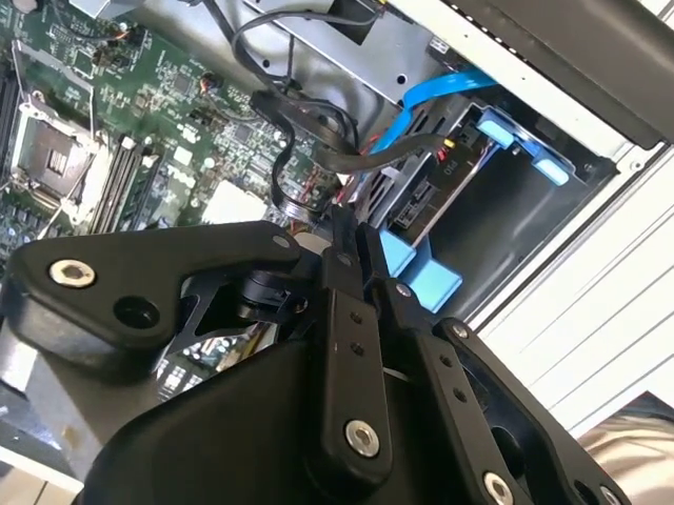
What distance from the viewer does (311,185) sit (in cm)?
34.7

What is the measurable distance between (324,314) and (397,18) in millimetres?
191

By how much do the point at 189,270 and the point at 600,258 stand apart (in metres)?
0.385

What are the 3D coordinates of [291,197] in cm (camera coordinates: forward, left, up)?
(35.3, 3.7, 4.5)

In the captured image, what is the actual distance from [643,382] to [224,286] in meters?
0.483

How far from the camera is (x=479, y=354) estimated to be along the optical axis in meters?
0.111

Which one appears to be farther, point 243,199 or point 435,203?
point 243,199

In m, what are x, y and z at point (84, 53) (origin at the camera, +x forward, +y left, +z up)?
(0.324, 0.197, 0.155)

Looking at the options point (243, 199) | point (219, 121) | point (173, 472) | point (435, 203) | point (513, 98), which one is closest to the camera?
point (173, 472)

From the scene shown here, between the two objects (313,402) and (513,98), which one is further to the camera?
(513,98)

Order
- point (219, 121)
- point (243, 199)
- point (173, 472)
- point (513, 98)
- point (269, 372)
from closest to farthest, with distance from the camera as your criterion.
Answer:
point (173, 472) < point (269, 372) < point (513, 98) < point (219, 121) < point (243, 199)

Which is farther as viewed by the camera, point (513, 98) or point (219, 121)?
point (219, 121)

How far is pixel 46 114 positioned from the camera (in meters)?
0.342

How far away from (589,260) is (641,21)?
0.847ft

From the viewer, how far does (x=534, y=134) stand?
184 millimetres

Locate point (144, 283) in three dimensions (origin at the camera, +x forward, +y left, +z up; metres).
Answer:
(0.076, 0.035, -0.006)

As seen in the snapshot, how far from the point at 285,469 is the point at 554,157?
0.181 m

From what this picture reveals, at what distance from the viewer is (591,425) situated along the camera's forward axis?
1.491ft

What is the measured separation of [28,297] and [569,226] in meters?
0.203

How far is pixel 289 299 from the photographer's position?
0.111m

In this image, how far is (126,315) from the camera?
0.234 feet

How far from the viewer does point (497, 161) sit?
0.970 ft

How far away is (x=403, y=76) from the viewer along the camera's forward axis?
0.769 feet
